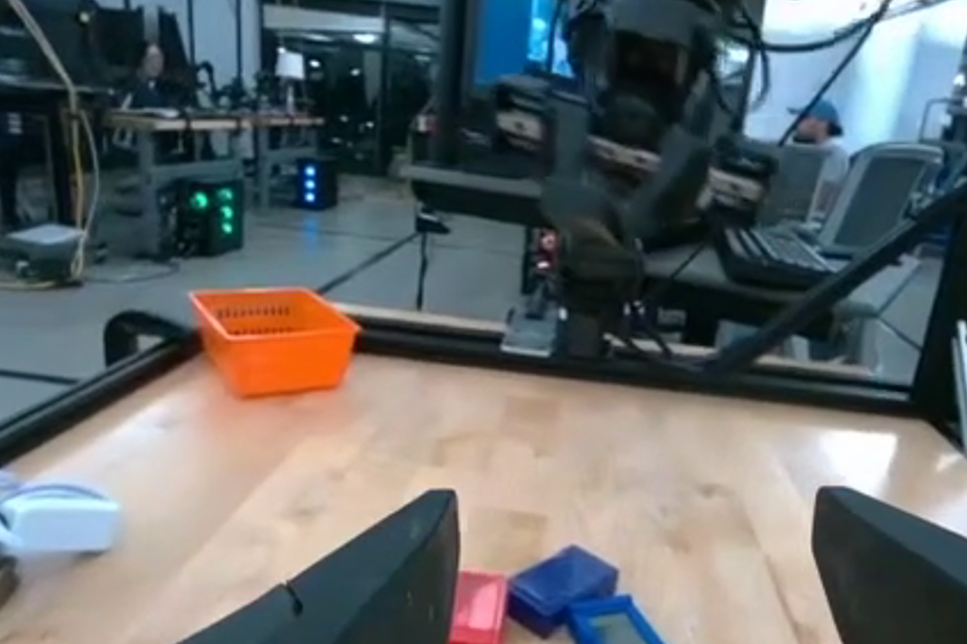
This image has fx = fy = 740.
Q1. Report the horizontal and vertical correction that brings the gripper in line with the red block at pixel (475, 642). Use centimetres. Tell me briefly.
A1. That's 5.1 centimetres left and 16.6 centimetres down.

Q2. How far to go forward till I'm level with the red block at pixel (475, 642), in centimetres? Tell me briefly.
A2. About 17.4 centimetres.

